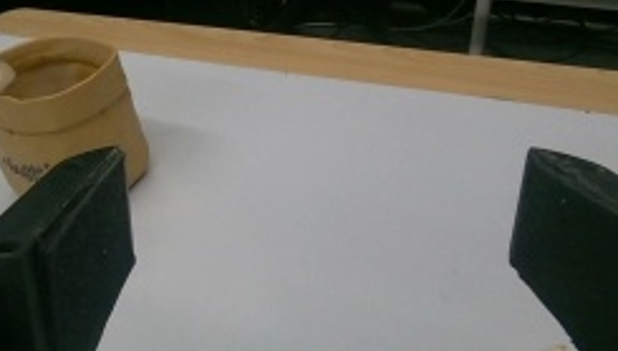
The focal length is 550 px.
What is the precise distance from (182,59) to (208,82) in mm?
47

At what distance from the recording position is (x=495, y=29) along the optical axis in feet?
6.27

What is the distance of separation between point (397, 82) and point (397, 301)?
22.4 cm

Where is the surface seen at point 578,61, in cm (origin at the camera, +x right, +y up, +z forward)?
(81.8, 34.6, 170.3)

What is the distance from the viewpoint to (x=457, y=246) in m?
0.26

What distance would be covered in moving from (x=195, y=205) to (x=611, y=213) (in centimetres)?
24.2

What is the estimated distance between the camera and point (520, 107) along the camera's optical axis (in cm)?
34.7

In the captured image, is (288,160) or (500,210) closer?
(500,210)

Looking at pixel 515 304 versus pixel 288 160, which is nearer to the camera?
pixel 515 304

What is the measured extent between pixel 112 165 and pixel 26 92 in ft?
0.79

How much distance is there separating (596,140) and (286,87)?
0.645 feet

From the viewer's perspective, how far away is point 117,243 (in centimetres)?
9.0

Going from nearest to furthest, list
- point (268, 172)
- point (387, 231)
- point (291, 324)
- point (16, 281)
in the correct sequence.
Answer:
point (16, 281)
point (291, 324)
point (387, 231)
point (268, 172)

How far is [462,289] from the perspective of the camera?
9.53 inches

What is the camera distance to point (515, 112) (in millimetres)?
343

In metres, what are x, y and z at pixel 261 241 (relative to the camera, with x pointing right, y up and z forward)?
(-0.024, -0.033, 0.273)

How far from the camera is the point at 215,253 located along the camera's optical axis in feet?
0.88

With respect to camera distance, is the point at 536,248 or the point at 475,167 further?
the point at 475,167

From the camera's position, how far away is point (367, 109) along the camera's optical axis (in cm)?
35.8

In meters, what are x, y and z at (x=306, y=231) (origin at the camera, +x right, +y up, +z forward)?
(-0.002, -0.028, 0.276)

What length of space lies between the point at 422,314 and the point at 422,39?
5.772 feet

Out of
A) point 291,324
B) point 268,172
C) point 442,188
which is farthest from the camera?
point 268,172

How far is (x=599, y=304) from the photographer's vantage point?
0.269 ft
